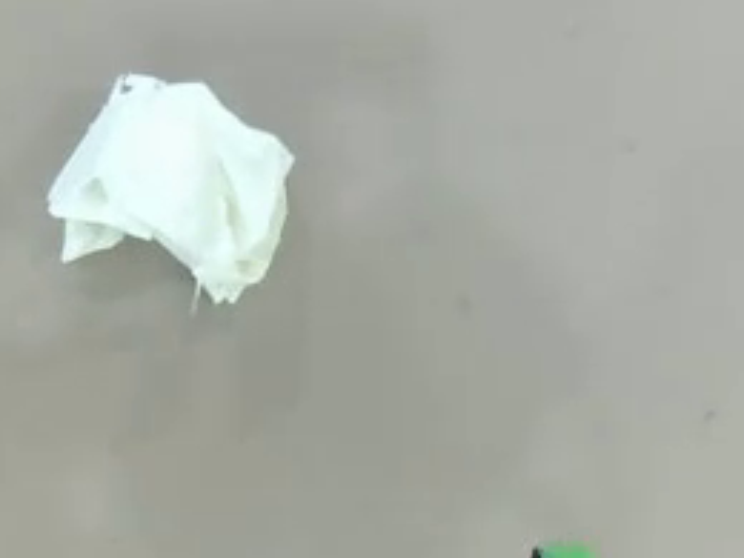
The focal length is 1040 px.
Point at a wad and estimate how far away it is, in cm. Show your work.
Location: (175, 184)
Opposite edges: (70, 155), (288, 214)
Size in pixels = sqrt((288 - 70)^2 + (214 - 155)^2) = 226 px
Physical size ≈ 6.0 cm
Distance = focal length * physical size / size in pixels = 1040 * 6.0 / 226 = 27.6 cm
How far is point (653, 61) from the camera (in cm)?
29.2
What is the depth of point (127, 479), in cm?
30.3
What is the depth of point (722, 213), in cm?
29.8
